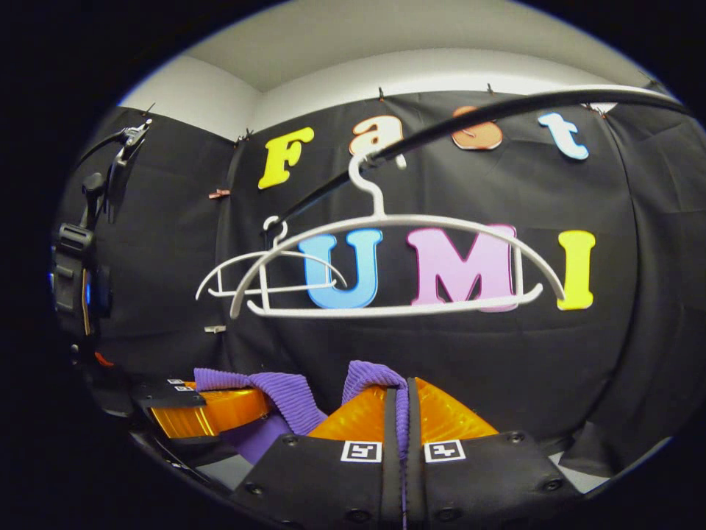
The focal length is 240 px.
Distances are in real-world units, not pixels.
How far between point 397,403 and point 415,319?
2.151 ft

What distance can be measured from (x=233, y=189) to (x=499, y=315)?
1.332m

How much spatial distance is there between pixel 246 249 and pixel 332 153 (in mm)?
606

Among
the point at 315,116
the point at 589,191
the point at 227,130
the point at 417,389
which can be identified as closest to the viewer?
the point at 417,389

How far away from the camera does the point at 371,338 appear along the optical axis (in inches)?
30.47

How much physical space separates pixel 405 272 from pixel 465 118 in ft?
2.103

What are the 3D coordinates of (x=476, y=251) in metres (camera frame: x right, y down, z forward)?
(0.376, -0.050, 0.653)

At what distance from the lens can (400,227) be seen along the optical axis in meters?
0.760

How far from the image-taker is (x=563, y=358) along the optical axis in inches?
19.92

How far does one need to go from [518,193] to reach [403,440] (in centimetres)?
83.3

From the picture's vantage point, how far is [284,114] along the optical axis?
103.1 cm

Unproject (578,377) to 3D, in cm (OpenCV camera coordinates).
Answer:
(80.4, 48.5, 46.7)

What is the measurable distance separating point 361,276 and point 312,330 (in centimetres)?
31.0

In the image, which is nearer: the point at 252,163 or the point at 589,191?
the point at 589,191

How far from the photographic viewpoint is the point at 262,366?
0.984 meters

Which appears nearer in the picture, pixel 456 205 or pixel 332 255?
pixel 456 205

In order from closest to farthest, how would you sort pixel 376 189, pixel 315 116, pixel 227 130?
pixel 376 189 < pixel 315 116 < pixel 227 130

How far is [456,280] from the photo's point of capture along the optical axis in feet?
2.191

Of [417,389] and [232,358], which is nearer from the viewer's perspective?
[417,389]

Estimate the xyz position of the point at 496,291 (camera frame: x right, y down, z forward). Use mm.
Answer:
(433, 90, 616)

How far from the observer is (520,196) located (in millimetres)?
608

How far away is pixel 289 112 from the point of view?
1019mm

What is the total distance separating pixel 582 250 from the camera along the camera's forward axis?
0.508 metres
